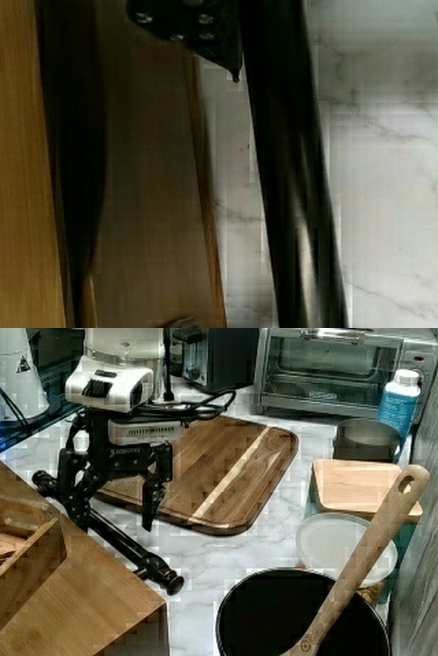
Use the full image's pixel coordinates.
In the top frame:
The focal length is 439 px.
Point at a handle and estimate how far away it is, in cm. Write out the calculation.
Position in the image: (289, 186)
Edge pixels: (260, 175), (324, 167)
Apparent size = √((324 - 260)² + (175 - 167)²) = 64 px
True size ≈ 2.0 cm
Distance = focal length × true size / apparent size = 439 × 2.0 / 64 = 13.7 cm
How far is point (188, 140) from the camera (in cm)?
19.7
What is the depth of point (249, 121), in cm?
21.9
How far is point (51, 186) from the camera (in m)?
0.098
